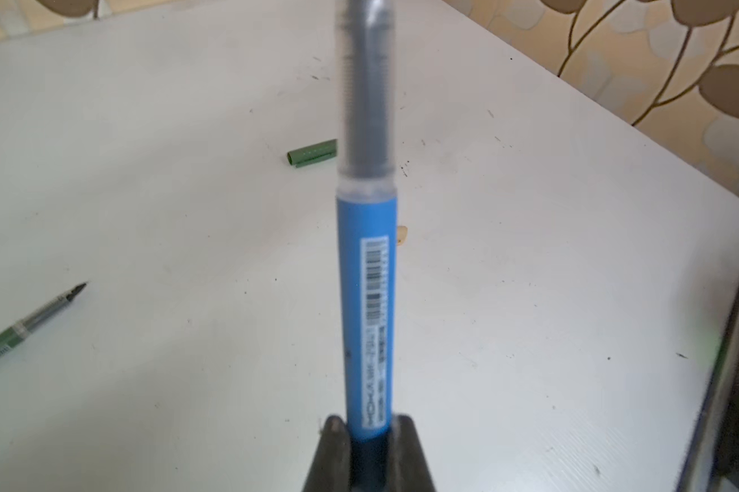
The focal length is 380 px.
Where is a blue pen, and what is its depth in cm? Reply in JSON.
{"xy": [365, 321], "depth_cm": 7.5}
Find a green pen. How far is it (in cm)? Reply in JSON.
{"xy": [14, 335], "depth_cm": 24.3}
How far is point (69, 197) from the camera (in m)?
0.313
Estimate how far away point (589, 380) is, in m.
0.306
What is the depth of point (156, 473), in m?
0.224
